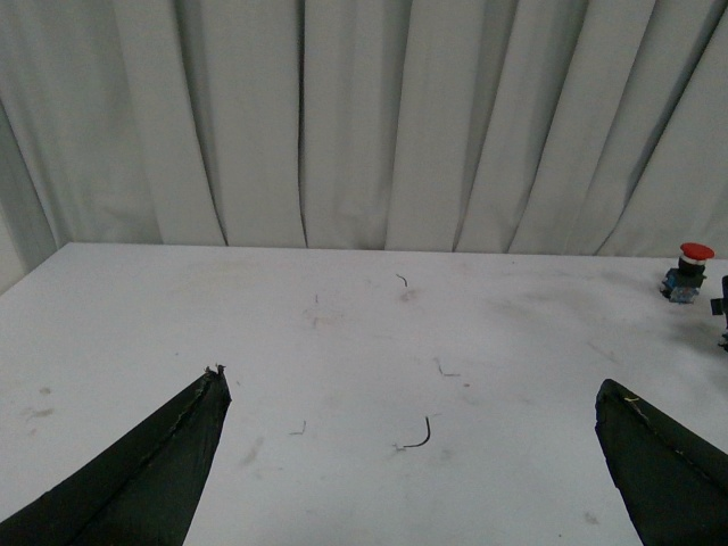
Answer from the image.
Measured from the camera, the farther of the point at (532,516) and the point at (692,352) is the point at (692,352).
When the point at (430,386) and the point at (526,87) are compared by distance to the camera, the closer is the point at (430,386).
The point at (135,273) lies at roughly 24.4 inches from the camera.
